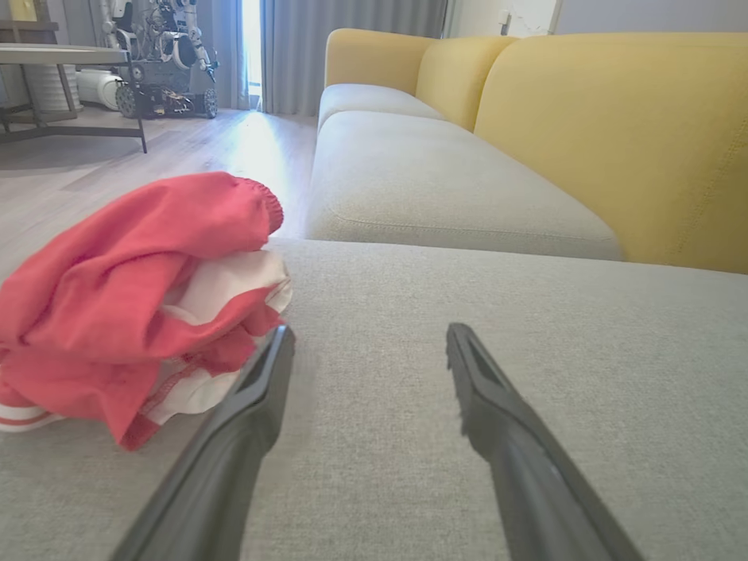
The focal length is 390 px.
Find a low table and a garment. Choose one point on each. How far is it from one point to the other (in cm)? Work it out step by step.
Low table: pixel (17, 60), depth ≈ 145.4 cm
Garment: pixel (133, 305), depth ≈ 16.2 cm
Difference in the image plane ≈ 161.7 cm
Depth difference = 145.4 − 16.2 = 129.2 cm
Straight-line distance = √(difference in the image plane² + depth difference²) = √(161.7² + 129.2²) = 207.0 cm
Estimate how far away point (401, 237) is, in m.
0.62
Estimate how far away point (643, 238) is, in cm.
70.1
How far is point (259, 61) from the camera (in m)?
3.30
